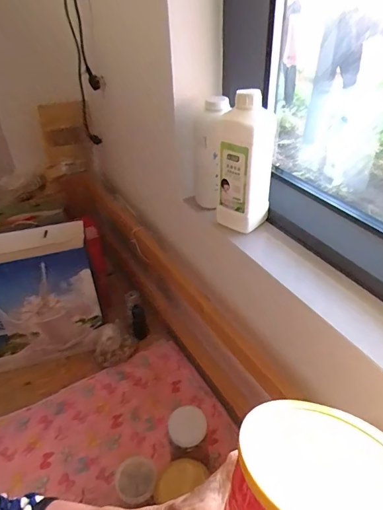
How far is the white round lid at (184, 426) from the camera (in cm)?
68.2
